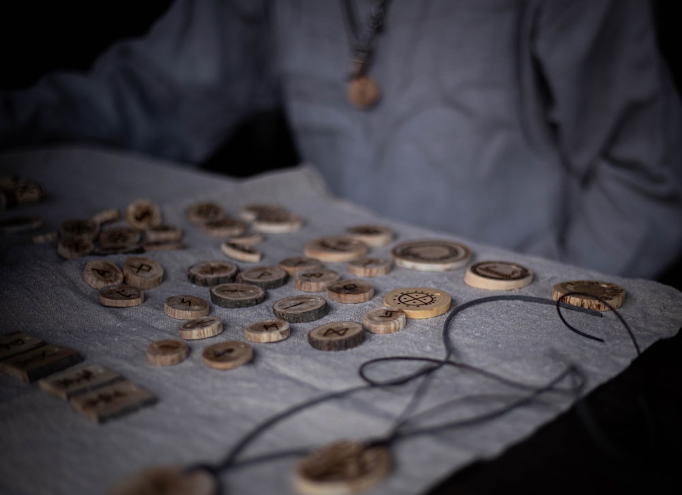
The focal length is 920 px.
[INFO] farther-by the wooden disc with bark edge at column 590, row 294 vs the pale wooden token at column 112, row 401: 8.2 centimetres
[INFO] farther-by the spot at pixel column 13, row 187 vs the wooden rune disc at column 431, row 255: 10.0 centimetres
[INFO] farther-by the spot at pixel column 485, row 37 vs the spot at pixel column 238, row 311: 23.2 centimetres
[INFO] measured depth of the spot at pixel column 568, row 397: 42.4 centimetres
